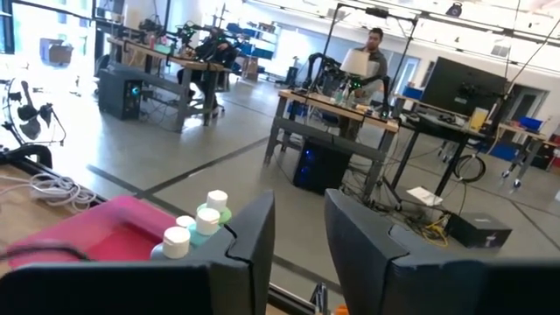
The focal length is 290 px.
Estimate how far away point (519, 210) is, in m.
3.81
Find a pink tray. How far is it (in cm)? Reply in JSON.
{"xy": [115, 232], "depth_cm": 50.6}
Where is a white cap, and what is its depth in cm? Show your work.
Pixel: (178, 234)
Edge pixels: (163, 242), (189, 242)
Apparent span = 189 - 163 = 26 px
Physical span ≈ 2.6 cm
Depth = focal length · physical span / apparent span = 290 · 2.6 / 26 = 29.0 cm
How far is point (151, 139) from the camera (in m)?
3.09
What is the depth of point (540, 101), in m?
4.69
